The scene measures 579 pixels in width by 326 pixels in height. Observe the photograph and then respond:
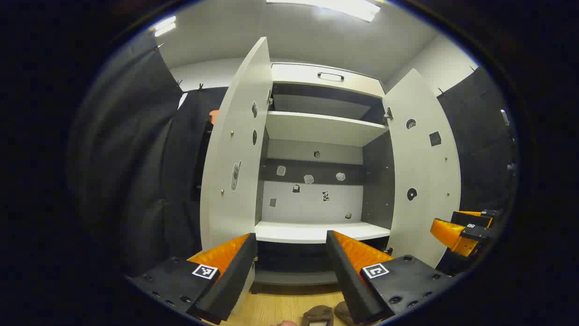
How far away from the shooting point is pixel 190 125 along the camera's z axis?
87.1 cm

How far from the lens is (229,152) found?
209 millimetres

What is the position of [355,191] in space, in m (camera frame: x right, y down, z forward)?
(0.345, 0.169, 0.720)

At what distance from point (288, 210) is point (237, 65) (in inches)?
59.68

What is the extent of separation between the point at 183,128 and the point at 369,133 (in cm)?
112.6

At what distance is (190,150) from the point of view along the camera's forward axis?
2.800ft

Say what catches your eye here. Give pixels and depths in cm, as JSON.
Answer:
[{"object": "handle", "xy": [330, 76], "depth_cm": 53.8}, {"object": "white shoe cabinet", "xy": [320, 231], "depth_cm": 47.9}]

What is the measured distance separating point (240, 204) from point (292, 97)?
0.60 m

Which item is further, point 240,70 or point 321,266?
point 321,266

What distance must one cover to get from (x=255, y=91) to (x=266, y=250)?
0.77 metres

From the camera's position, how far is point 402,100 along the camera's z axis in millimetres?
382

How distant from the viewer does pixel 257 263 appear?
0.51 meters

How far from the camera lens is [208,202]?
5.74 inches

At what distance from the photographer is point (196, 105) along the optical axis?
923 millimetres

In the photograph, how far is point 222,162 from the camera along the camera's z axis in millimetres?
184

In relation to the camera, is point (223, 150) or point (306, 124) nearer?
point (223, 150)

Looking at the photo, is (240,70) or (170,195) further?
(170,195)

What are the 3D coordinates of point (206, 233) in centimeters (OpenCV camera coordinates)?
(-9.7, 9.1, 13.5)
